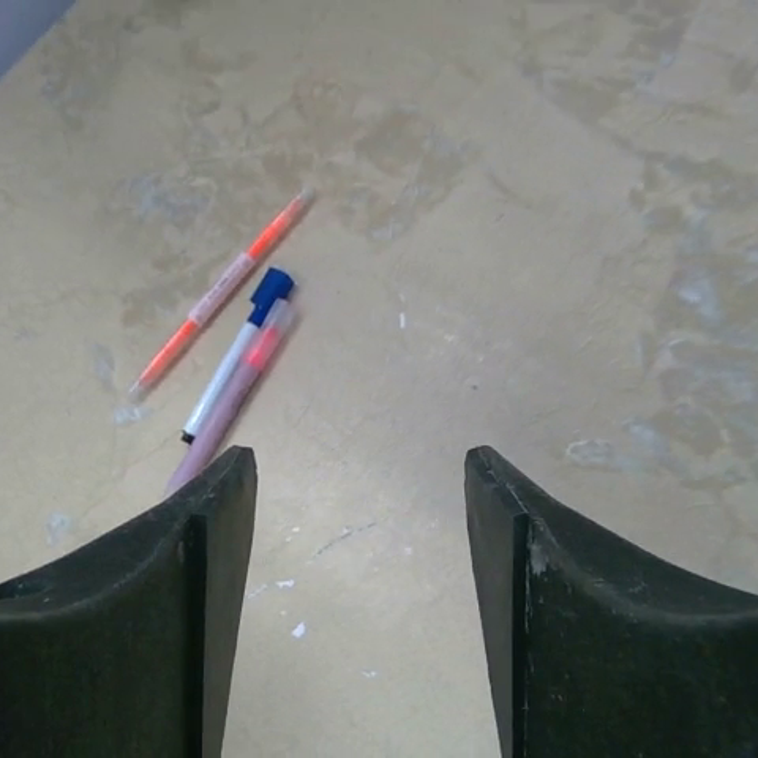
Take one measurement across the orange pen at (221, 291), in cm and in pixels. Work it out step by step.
Real size ≈ 15.7 cm
Edges: (129, 397), (309, 190)
Size in pixels = √((309 − 129)² + (397 − 190)²) = 274 px
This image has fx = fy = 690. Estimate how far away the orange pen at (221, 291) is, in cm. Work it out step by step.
Depth = focal length × real size / size in pixels = 690 × 15.7 / 274 = 39.5 cm
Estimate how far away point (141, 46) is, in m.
0.50
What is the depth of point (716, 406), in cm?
28.9
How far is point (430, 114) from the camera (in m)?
0.40
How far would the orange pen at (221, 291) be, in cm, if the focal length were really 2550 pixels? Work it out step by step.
Depth = focal length × real size / size in pixels = 2550 × 15.7 / 274 = 146.1 cm
